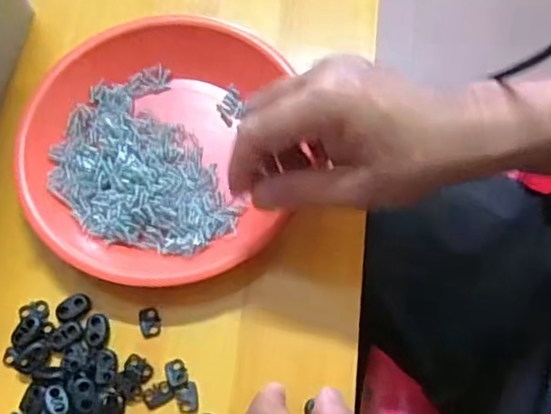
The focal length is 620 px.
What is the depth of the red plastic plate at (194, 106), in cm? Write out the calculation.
Opposite edges: (24, 214), (285, 216)
Real size ≈ 17.4 cm
Size in the image = √((285 - 24)² + (216 - 214)²) = 261 px
Depth = focal length × real size / size in the image = 620 × 17.4 / 261 = 41.3 cm
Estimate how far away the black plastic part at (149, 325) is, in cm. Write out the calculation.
Opposite edges: (150, 307), (150, 338)
Real size ≈ 2.0 cm
Size in the image = 338 - 307 = 31 px
Depth = focal length × real size / size in the image = 620 × 2.0 / 31 = 40.0 cm
